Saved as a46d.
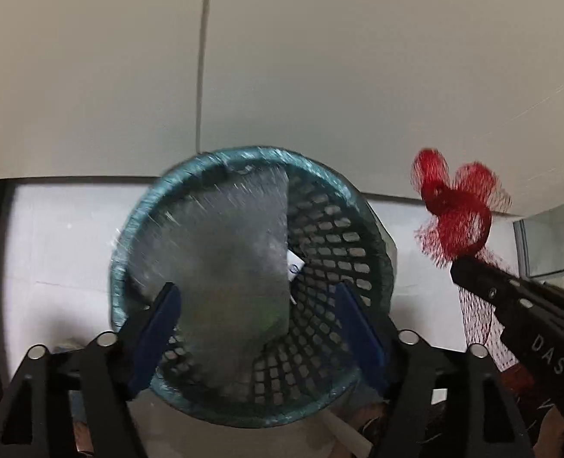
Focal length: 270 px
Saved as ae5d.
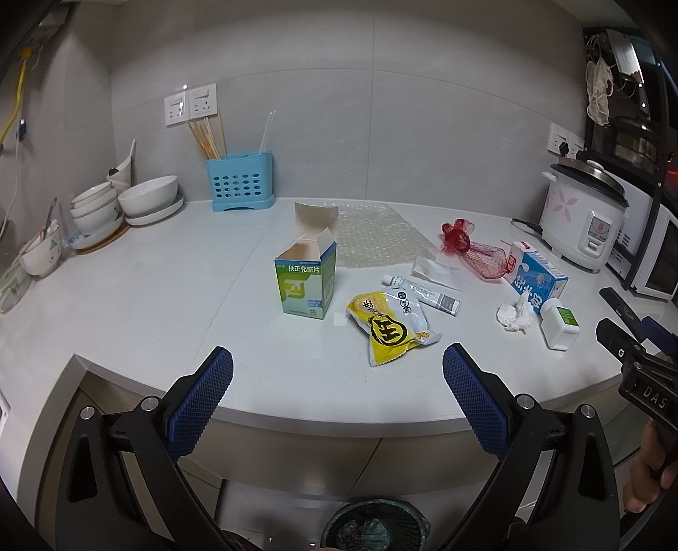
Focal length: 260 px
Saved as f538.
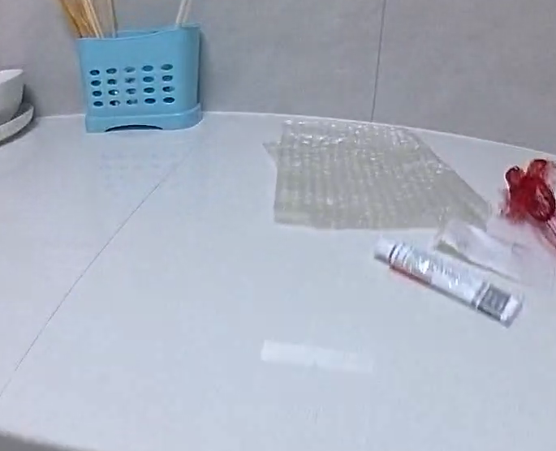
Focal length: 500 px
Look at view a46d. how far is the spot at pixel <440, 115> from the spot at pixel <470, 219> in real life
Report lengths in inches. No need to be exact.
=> ~7 in
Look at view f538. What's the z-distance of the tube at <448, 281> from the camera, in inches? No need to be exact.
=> Roughly 13 in from the viewpoint.
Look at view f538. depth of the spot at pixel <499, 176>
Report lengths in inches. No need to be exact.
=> Approximately 21 in.
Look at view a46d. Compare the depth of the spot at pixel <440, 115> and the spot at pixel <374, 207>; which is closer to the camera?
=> That's the spot at pixel <440, 115>.
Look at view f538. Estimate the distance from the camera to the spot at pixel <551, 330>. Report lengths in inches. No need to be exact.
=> 11 in from the camera.
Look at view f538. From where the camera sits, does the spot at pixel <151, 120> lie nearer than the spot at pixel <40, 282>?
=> No
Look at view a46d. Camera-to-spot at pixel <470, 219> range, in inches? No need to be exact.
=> It's 5 in away.
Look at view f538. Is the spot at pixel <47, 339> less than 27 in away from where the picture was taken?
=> Yes
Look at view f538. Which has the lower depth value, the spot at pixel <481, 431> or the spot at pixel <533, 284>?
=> The nearer one is the spot at pixel <481, 431>.
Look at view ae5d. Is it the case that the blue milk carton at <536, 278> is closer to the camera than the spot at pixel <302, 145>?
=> Yes
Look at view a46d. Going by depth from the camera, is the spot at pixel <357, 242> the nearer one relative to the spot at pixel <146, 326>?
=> No
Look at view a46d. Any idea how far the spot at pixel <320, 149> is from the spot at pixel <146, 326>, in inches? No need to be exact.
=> Around 11 in.
